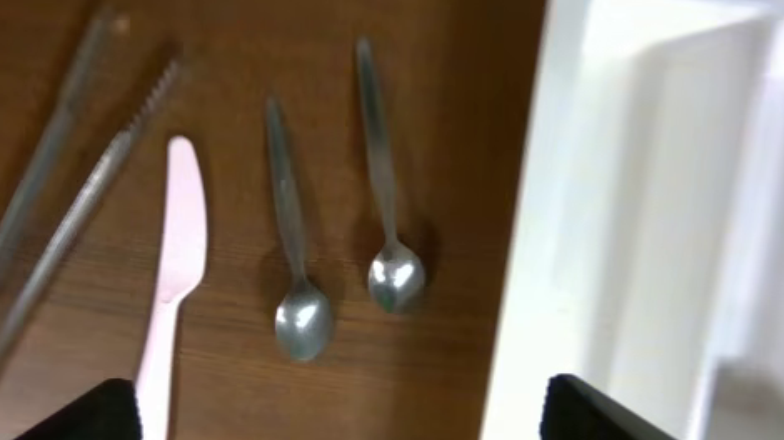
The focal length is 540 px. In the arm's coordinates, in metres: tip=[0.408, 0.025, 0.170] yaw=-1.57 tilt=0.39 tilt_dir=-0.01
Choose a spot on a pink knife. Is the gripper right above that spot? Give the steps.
Pink knife: at (182, 257)
Spot straight below the gripper: (341, 257)
Offset right in the picture ≈ -0.079 m
Offset up in the picture ≈ 0.000 m
Picture right, in the arm's axes = (cos(yaw), sin(yaw)) = (cos(-1.57), sin(-1.57)) = (0.001, -1.000)
Picture up, in the arm's axes = (-sin(yaw), cos(yaw)) = (1.000, 0.001)
Move = offset right * picture right + offset up * picture up = -0.079 * (0.001, -1.000) + 0.000 * (1.000, 0.001) = (0.000, 0.079) m
Target = tip + move = (0.408, 0.025) + (0.000, 0.079) = (0.408, 0.104) m
Distance to move = sqrt(0.000^2 + 0.079^2) = 0.079 m
Lined up (within 0.02 m)? 0.079 >= 0.02, so no
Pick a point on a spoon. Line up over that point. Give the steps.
Spoon: at (394, 280)
Spot straight below the gripper: (341, 257)
Offset right in the picture ≈ 0.027 m
Offset up in the picture ≈ -0.010 m
Picture right, in the arm's axes = (cos(yaw), sin(yaw)) = (cos(-1.57), sin(-1.57)) = (0.001, -1.000)
Picture up, in the arm's axes = (-sin(yaw), cos(yaw)) = (1.000, 0.001)
Move = offset right * picture right + offset up * picture up = 0.027 * (0.001, -1.000) + (-0.010) * (1.000, 0.001) = (-0.010, -0.027) m
Target = tip + move = (0.408, 0.025) + (-0.010, -0.027) = (0.398, -0.002) m
Distance to move = sqrt((-0.010)^2 + (-0.027)^2) = 0.029 m
Lined up before moving (within 0.02 m)? 0.029 >= 0.02, so no
